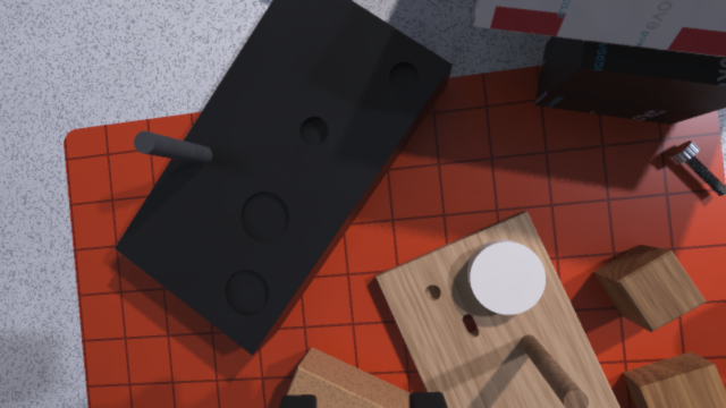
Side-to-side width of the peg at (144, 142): 0.9 centimetres
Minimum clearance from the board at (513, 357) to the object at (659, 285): 1.8 centimetres
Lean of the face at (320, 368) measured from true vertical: 0°
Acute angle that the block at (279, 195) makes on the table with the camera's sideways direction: 55°
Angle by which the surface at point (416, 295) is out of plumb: 90°
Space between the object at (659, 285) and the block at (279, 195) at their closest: 11.6 centimetres
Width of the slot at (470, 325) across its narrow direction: 0.6 centimetres
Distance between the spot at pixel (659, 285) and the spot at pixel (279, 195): 17.6 centimetres
